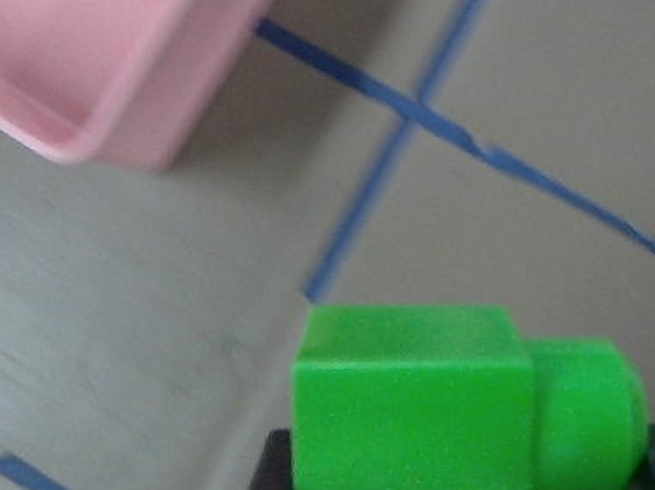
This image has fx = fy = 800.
Camera-to-brick at (428,437) range, in cm? Leave out the unit. -> 13
From where the camera is, is the spot at (447,227) the more distant one compared to the spot at (184,11)? -> yes
Given 24 cm, is the spot at (153,264) nearer the camera than that? -> no
If you measured straight from the brick at (428,437) to the spot at (650,272) with a ruler, what would you get, in cm? Leave out the unit. -> 28
Distance of the spot at (172,96) from the lens, in cm? Leave out the unit. -> 34
What's the depth to the spot at (501,120), in cm? Leave out the unit. -> 39
camera to the spot at (179,85) distance pls
I need it in cm. Leave out the unit. -> 34
Checking: how far is the spot at (650,272) from my camera right now, in cm? Leave out the unit. -> 38
